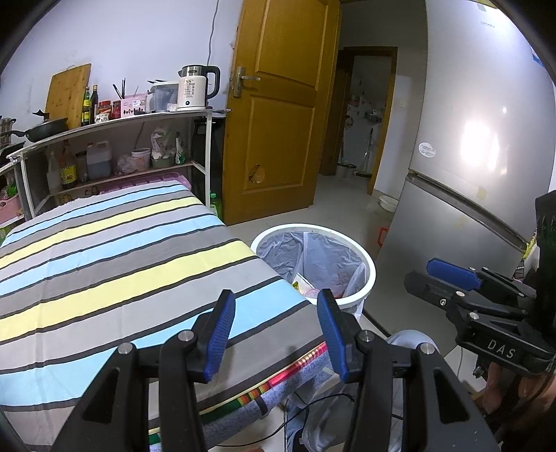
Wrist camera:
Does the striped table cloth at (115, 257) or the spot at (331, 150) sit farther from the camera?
spot at (331, 150)
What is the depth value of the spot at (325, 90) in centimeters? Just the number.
125.4
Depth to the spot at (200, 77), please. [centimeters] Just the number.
72.7
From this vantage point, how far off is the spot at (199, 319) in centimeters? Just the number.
9.1
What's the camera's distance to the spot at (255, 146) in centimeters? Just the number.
119.1
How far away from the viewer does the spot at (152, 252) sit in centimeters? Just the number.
27.9
